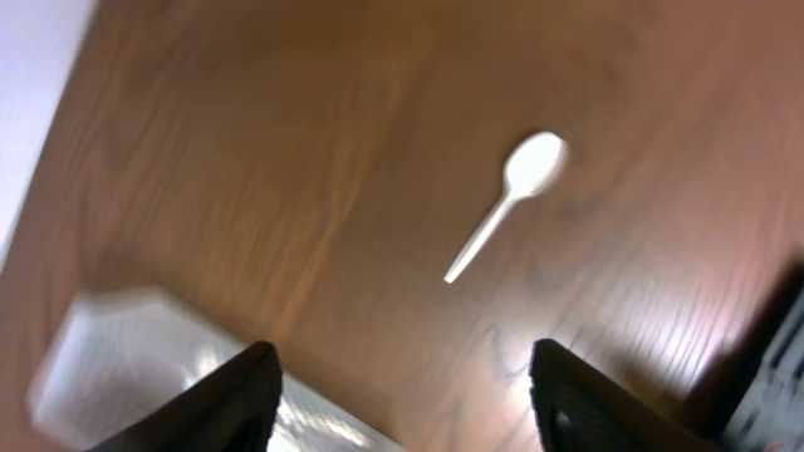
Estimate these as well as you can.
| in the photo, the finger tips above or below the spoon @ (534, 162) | Below. |
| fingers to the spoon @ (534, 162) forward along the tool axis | 29.8 centimetres. |
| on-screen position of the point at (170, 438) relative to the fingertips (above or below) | Below. |
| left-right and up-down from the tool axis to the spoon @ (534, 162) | Right 12.5 centimetres, down 3.4 centimetres. |
